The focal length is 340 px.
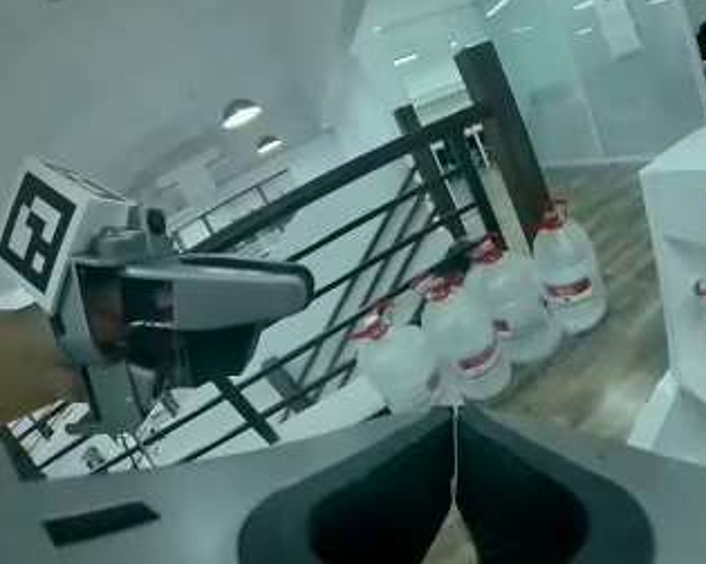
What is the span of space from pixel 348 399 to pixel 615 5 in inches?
142.69

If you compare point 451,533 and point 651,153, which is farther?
point 651,153

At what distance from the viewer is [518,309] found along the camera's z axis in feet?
3.855

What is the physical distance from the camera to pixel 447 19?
3.267m

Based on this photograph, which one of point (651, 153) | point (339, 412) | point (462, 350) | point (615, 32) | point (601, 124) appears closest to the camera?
point (462, 350)

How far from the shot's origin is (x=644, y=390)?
0.813 meters

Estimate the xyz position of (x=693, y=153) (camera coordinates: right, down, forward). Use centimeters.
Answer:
(42.8, -16.3, 26.7)

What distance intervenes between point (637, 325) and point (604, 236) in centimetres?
93.5

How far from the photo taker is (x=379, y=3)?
3137mm

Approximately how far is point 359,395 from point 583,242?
1.233 meters

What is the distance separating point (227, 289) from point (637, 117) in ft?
11.804

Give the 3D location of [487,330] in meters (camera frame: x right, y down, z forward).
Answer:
(0.485, 0.187, 1.165)

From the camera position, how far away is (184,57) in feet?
12.257

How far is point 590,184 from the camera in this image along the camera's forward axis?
8.262ft

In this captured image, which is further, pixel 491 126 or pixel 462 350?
pixel 491 126

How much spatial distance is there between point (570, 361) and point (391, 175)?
2.154 metres

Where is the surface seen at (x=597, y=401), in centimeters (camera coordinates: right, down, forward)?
(79.1, 43.4, 91.0)

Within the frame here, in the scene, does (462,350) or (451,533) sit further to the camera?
(462,350)

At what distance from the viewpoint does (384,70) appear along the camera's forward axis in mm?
3405

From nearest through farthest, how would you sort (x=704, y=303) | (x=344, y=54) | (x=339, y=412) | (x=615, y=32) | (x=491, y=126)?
(x=704, y=303) < (x=491, y=126) < (x=339, y=412) < (x=615, y=32) < (x=344, y=54)

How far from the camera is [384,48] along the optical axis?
131.25 inches

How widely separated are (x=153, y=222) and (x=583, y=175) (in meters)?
3.758

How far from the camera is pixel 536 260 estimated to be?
121.0 centimetres
